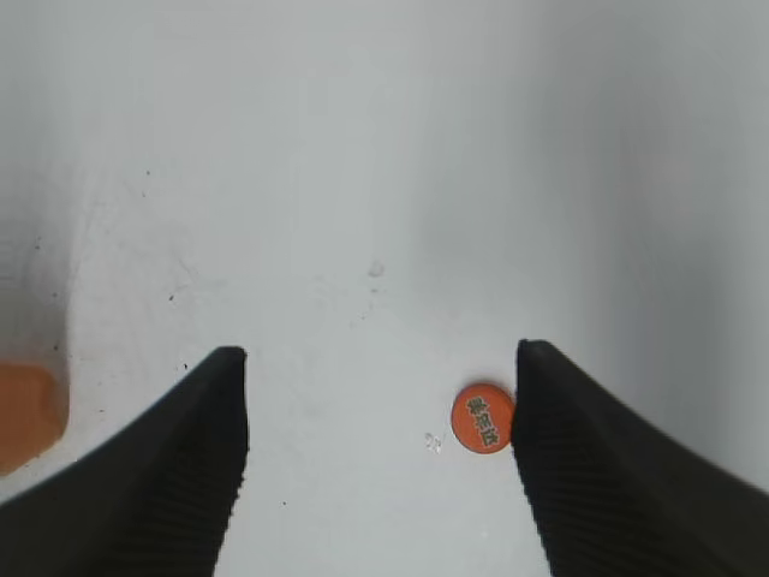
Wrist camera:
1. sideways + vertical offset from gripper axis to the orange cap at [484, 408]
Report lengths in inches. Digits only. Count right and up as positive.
1.9, -3.6
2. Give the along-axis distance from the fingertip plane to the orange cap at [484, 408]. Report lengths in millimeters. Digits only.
109
